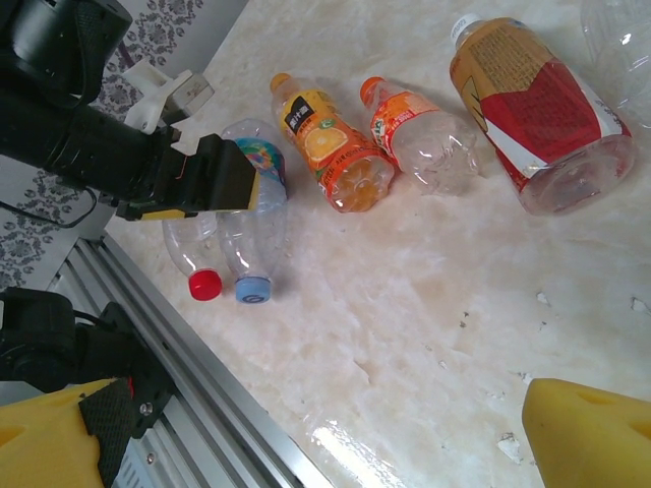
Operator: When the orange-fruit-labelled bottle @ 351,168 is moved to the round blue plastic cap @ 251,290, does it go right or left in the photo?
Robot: left
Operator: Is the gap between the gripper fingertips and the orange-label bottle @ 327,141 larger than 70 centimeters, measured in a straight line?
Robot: No.
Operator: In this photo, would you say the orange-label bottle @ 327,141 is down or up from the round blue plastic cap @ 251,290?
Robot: up
